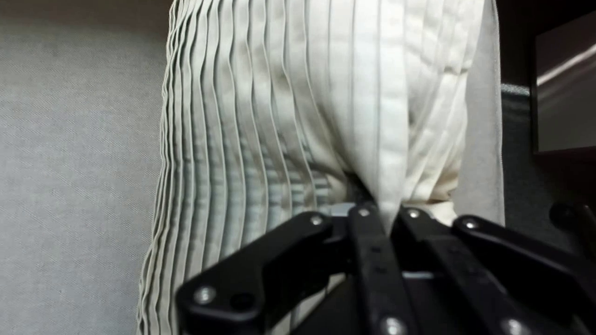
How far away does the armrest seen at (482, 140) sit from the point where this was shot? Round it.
Roughly 40 cm.
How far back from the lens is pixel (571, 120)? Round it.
Around 100 cm.
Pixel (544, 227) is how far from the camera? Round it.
Depth: 110 cm.
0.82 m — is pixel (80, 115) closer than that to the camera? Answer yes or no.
Yes.
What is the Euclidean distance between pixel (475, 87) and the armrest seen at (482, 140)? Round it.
6 cm
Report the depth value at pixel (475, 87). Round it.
It's about 40 cm away.
